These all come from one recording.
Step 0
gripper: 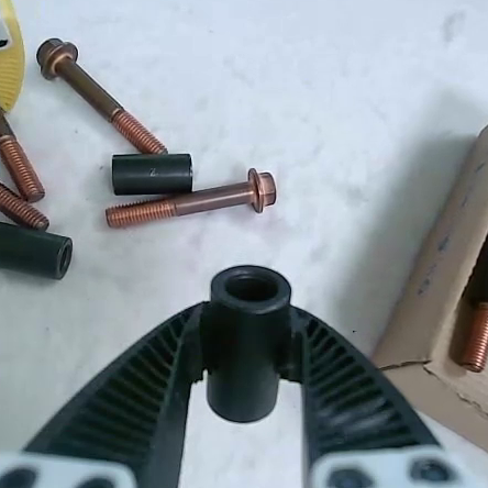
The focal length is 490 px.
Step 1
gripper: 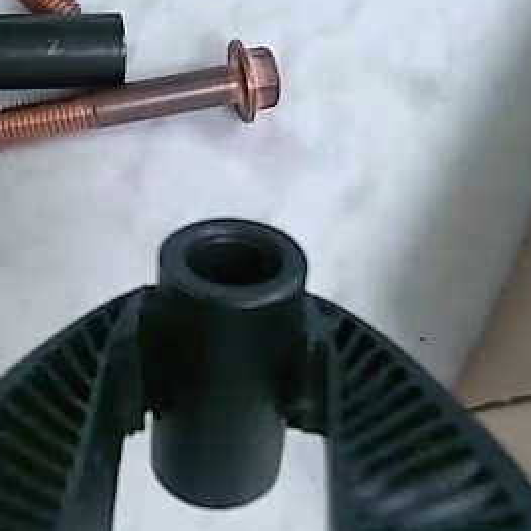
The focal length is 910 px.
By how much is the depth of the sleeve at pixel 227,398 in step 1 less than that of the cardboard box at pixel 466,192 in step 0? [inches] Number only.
4.0

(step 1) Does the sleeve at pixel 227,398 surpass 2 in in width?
No

